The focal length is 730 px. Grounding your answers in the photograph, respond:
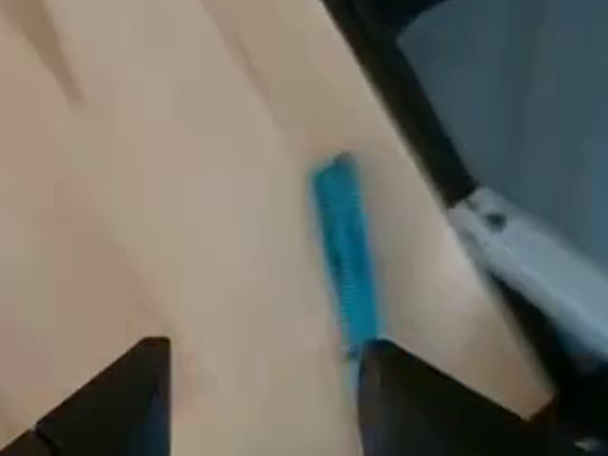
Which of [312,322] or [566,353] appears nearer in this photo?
[312,322]

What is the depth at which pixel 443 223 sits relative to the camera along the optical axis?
36.0cm

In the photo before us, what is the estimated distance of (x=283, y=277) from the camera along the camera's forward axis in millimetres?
329

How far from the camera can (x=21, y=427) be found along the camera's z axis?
0.932 feet

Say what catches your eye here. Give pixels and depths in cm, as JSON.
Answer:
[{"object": "USB port", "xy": [344, 277], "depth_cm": 32.9}]

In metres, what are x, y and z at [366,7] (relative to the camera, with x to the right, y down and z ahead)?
(0.028, -0.103, 0.353)

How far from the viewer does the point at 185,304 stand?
312mm

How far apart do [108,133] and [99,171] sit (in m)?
0.017

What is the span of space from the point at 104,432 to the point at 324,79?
0.286m

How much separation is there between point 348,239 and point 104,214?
108 mm

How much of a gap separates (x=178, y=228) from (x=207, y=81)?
0.217 feet

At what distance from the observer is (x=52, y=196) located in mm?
295

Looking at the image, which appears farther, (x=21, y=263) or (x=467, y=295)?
(x=467, y=295)

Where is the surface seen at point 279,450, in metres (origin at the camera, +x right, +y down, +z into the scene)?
(-0.012, 0.099, 0.323)

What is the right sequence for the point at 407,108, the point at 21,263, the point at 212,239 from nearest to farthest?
1. the point at 21,263
2. the point at 212,239
3. the point at 407,108

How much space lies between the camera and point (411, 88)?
359mm

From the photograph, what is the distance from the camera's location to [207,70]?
0.323m

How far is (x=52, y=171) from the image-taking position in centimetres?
29.6
